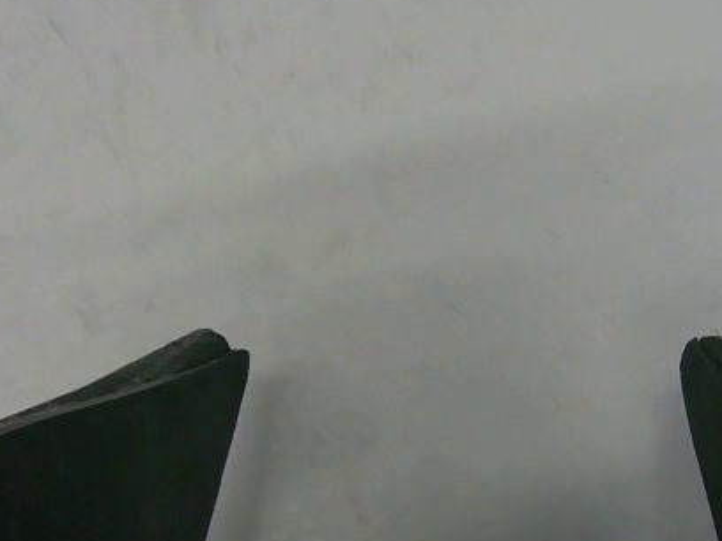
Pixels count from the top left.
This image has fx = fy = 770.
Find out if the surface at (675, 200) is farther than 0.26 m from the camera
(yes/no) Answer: No.
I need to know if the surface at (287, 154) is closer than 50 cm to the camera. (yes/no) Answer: Yes.
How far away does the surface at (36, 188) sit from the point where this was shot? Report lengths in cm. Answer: Roughly 19.7 cm.
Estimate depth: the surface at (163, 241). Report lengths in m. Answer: Roughly 0.192 m.
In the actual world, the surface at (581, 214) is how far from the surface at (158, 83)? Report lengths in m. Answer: Roughly 0.115 m.
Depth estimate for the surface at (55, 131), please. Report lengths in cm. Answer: Roughly 20.2 cm.
